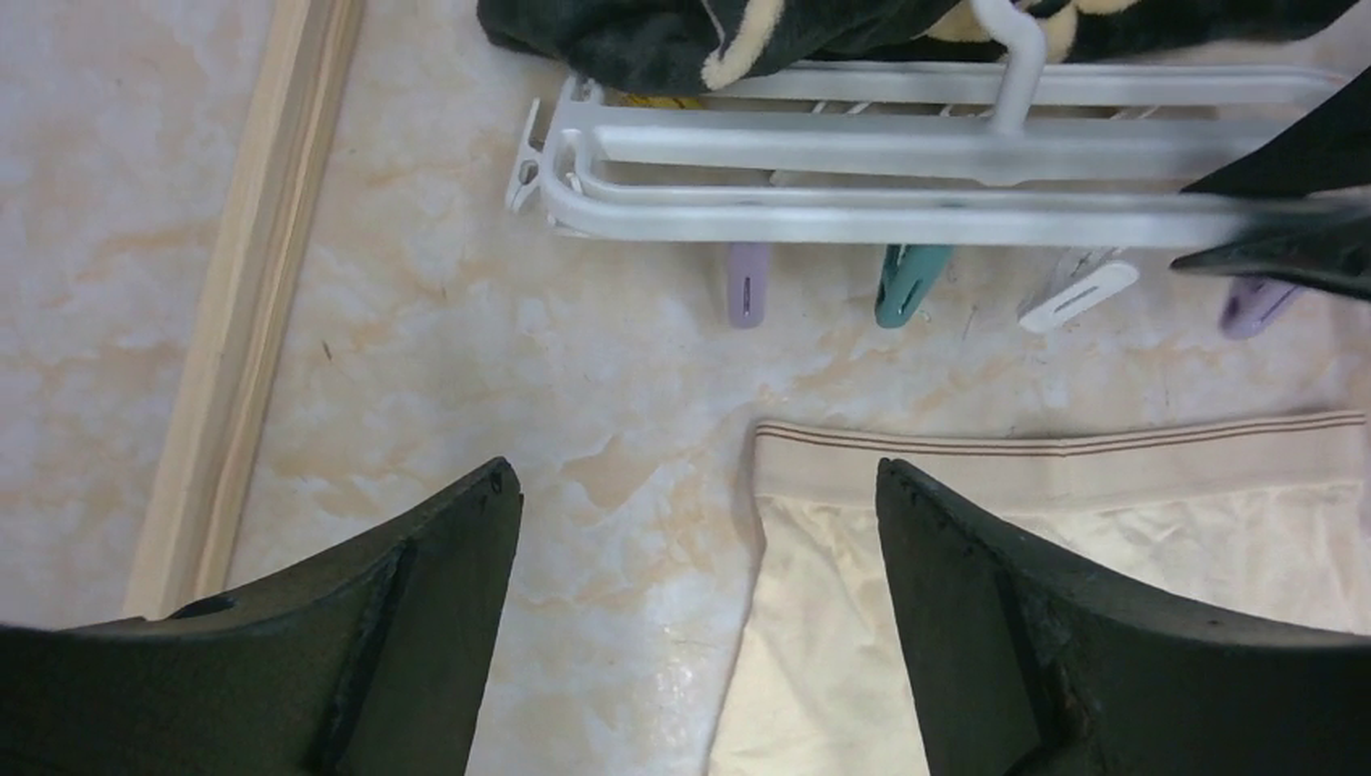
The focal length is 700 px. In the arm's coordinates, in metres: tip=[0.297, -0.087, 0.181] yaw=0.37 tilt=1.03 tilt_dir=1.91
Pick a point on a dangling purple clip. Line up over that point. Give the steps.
Dangling purple clip: pixel (1258, 298)
Spot straight below the gripper: (675, 492)
Offset right in the picture ≈ 0.258 m
Offset up in the picture ≈ 0.087 m
Picture right, in the arm's axes = (cos(yaw), sin(yaw)) = (cos(0.37), sin(0.37)) = (0.932, 0.362)
Picture up, in the arm's axes = (-sin(yaw), cos(yaw)) = (-0.362, 0.932)
Move = offset right × picture right + offset up × picture up = 0.258 × (0.932, 0.362) + 0.087 × (-0.362, 0.932) = (0.209, 0.174) m
Goal = tip + move = (0.297, -0.087) + (0.209, 0.174) = (0.506, 0.087) m
Distance to move = √(0.209² + 0.174²) = 0.272 m
Already lined up (within 0.02 m)? 0.272 ≥ 0.02, so no
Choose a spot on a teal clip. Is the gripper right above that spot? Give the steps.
Teal clip: pixel (915, 262)
Spot straight below the gripper: (675, 492)
Offset right in the picture ≈ 0.089 m
Offset up in the picture ≈ 0.087 m
Picture right, in the arm's axes = (cos(yaw), sin(yaw)) = (cos(0.37), sin(0.37)) = (0.932, 0.362)
Picture up, in the arm's axes = (-sin(yaw), cos(yaw)) = (-0.362, 0.932)
Move = offset right × picture right + offset up × picture up = 0.089 × (0.932, 0.362) + 0.087 × (-0.362, 0.932) = (0.051, 0.113) m
Goal = tip + move = (0.297, -0.087) + (0.051, 0.113) = (0.348, 0.026) m
Distance to move = √(0.051² + 0.113²) = 0.124 m
Lined up (within 0.02 m)? 0.124 ≥ 0.02, so no
